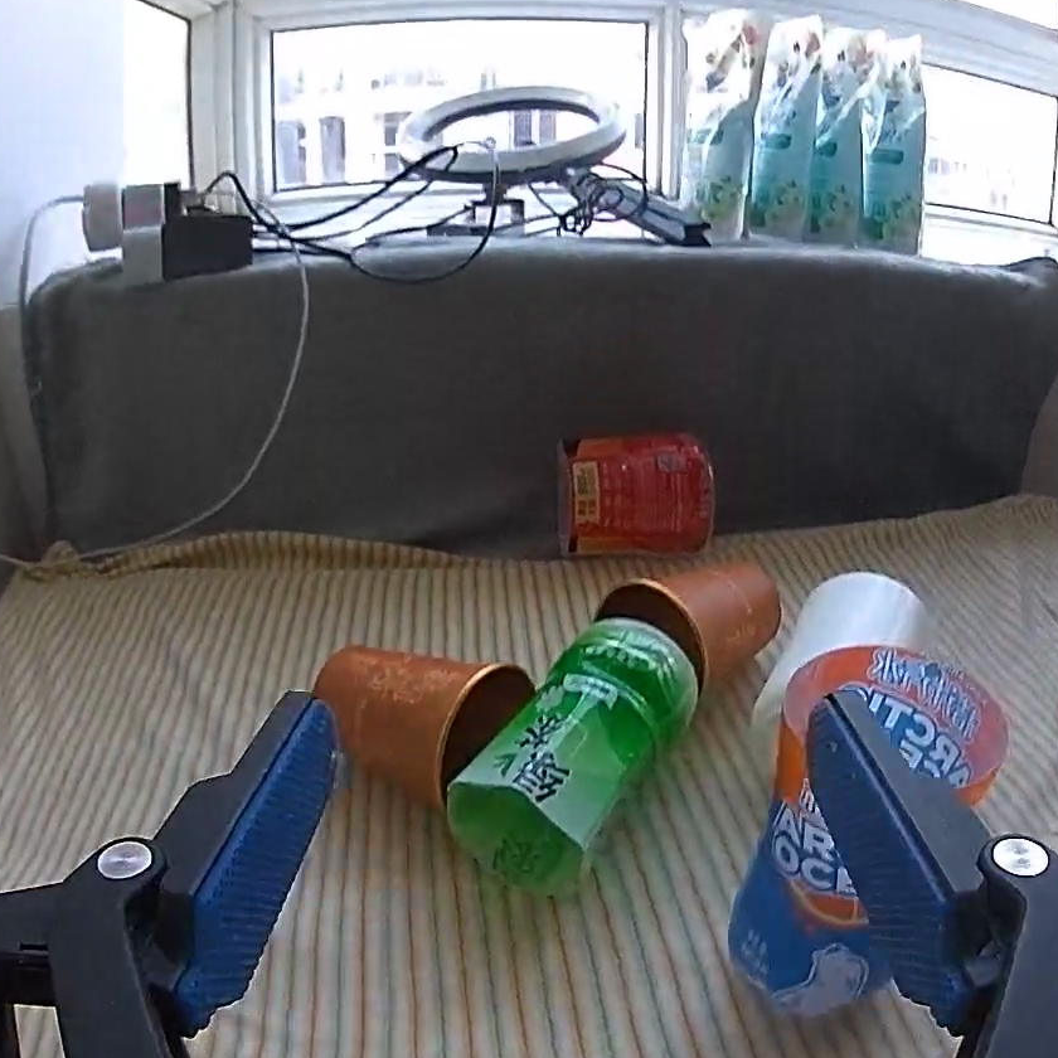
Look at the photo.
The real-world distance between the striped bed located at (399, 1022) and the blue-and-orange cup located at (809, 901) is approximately 148 mm.
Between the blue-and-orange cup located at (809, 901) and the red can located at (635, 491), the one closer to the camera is the blue-and-orange cup.
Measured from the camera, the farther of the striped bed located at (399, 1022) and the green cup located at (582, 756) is the green cup.
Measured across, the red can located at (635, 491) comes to 100 mm.
